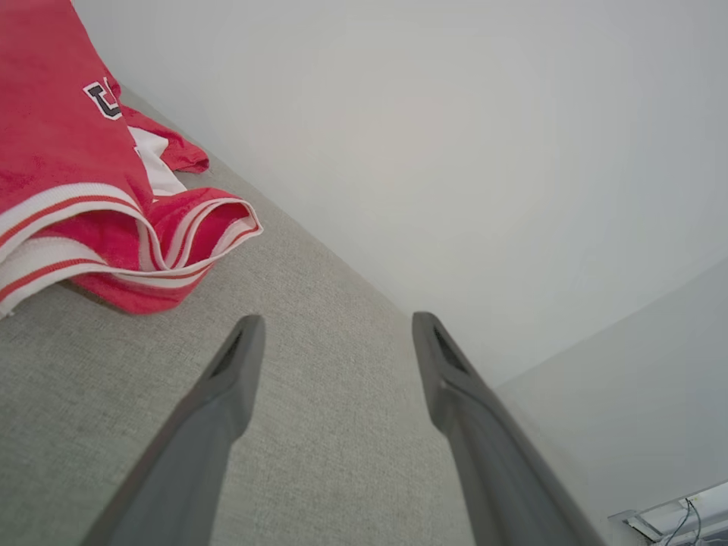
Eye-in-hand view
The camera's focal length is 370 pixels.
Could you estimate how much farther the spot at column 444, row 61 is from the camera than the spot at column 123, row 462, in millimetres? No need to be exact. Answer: Approximately 323 millimeters
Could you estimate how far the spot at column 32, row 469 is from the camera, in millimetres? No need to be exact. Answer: Approximately 133 millimeters
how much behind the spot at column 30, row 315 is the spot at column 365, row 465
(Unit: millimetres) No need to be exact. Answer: Approximately 92 millimeters
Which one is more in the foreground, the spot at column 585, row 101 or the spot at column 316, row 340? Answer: The spot at column 316, row 340
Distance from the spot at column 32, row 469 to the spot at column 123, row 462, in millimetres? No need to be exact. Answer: Approximately 32 millimeters
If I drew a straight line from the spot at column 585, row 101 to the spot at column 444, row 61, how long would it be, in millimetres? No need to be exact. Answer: Approximately 203 millimeters
